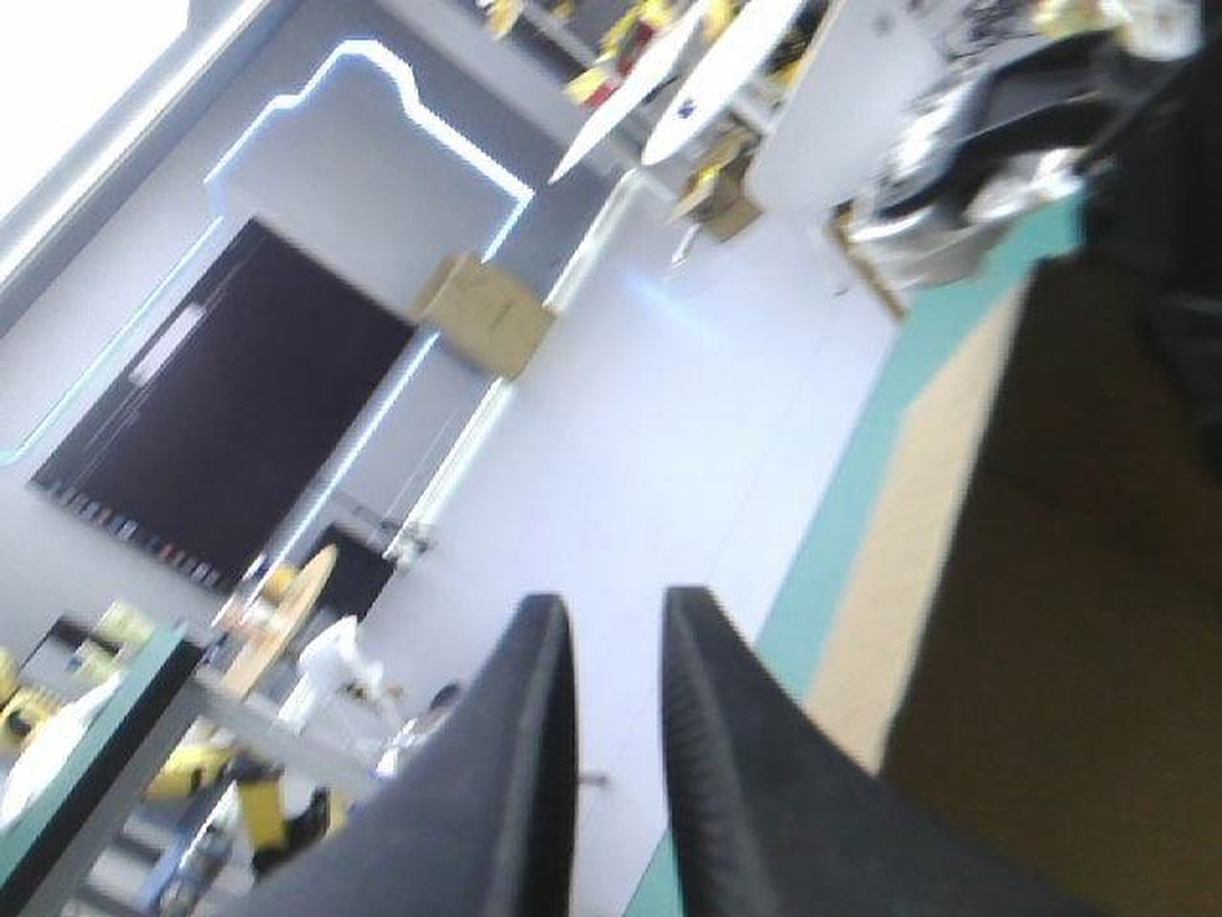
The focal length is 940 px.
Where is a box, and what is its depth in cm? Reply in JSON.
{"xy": [489, 316], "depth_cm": 456.9}
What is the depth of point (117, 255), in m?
4.098
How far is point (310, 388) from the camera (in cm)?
427.3
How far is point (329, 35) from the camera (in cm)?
446.3
